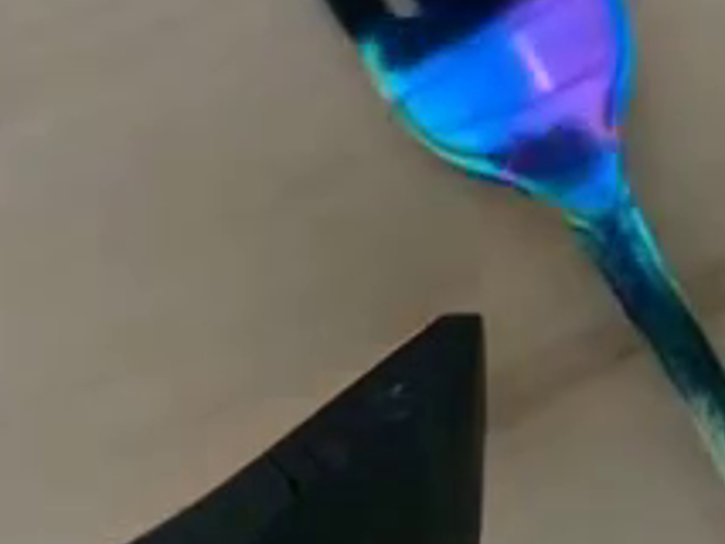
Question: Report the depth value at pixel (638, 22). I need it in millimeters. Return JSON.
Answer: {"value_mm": 107}

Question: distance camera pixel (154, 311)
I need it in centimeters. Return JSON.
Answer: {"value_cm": 11.9}

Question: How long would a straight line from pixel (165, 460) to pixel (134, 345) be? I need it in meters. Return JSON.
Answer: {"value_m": 0.013}

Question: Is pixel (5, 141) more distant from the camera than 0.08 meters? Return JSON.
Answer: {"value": true}

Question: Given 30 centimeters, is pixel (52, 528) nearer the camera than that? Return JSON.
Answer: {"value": true}

